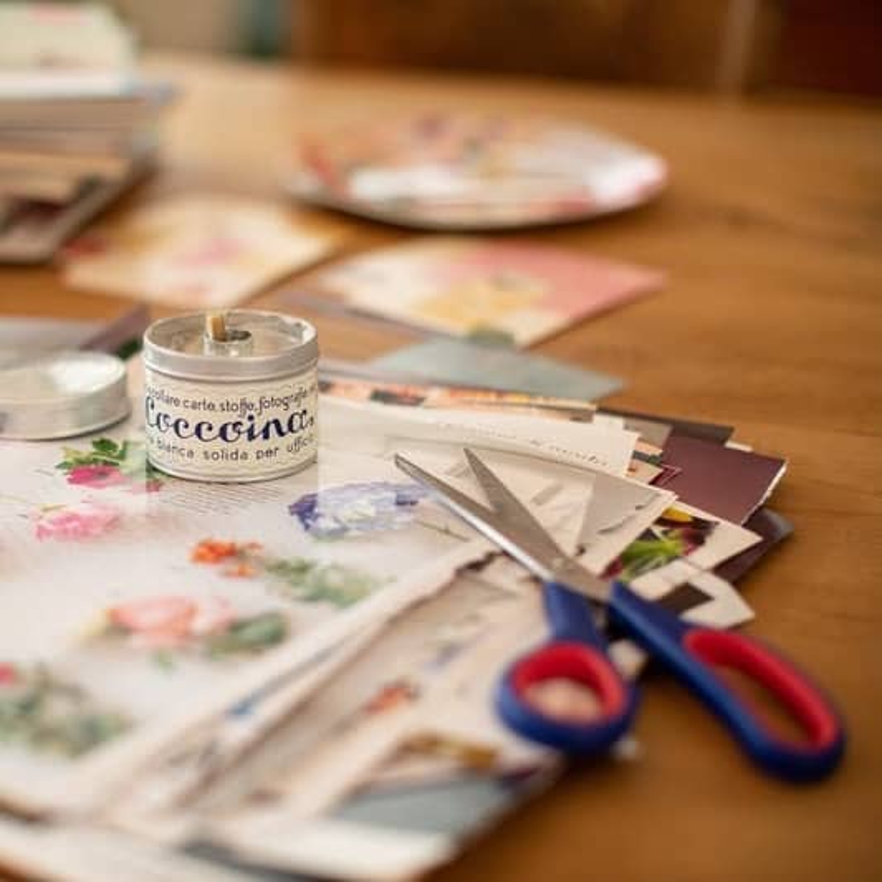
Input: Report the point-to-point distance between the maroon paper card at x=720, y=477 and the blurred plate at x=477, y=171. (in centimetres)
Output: 48.8 centimeters.
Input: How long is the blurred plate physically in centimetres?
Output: 22.1 centimeters.
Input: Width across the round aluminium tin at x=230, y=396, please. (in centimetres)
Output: 6.4 centimeters.
